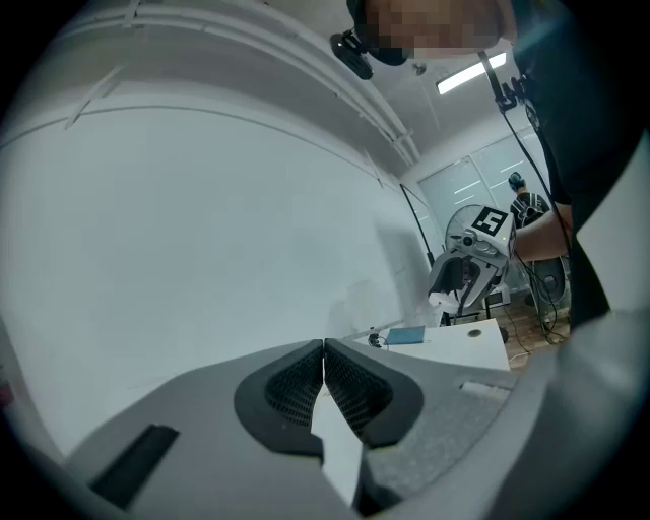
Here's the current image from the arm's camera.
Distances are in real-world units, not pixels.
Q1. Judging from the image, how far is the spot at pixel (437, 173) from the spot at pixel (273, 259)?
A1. 130.0 inches

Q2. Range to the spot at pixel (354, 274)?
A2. 31.5 inches

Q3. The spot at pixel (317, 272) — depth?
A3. 25.4 inches

